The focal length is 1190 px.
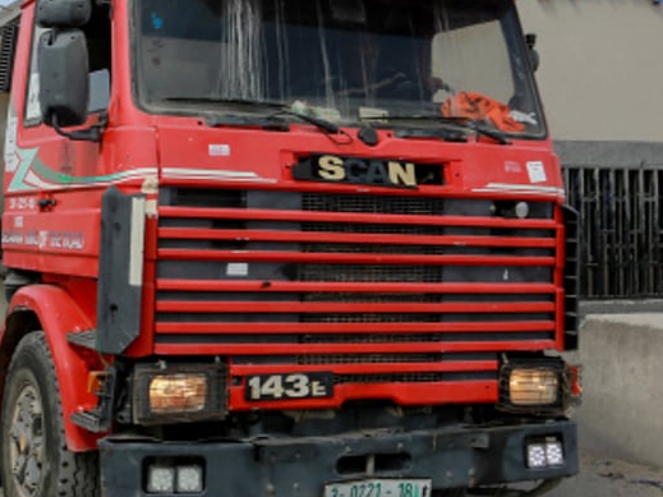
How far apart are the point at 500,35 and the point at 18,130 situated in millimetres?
2670

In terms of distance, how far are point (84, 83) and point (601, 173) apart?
23.4 feet

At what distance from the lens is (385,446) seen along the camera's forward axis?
524 centimetres

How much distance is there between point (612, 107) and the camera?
11.5 m

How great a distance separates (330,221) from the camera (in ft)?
16.9

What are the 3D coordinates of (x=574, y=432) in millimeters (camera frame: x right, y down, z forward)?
(1119, 852, 5821)

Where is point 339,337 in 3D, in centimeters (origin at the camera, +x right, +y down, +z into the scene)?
(3, 38, 523)

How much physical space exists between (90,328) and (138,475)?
2.65ft

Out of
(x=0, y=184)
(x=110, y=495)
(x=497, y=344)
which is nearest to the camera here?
(x=110, y=495)

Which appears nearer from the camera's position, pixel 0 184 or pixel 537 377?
pixel 537 377

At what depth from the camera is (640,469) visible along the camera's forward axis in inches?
342

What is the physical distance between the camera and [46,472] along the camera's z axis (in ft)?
18.2

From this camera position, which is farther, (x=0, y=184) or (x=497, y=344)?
(x=0, y=184)

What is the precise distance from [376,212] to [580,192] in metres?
6.23

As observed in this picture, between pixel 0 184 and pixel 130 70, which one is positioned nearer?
pixel 130 70

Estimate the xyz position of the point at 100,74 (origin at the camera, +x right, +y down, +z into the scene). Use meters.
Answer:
(-1.05, -0.79, 5.33)

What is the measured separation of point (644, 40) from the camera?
11767 mm

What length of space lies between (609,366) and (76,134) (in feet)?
16.7

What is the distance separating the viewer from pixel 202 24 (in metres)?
5.31

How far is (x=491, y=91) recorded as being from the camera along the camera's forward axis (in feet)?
19.7

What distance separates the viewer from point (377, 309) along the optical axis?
5313 mm

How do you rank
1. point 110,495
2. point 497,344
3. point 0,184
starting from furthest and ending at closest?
1. point 0,184
2. point 497,344
3. point 110,495

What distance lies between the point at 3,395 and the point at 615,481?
419 cm
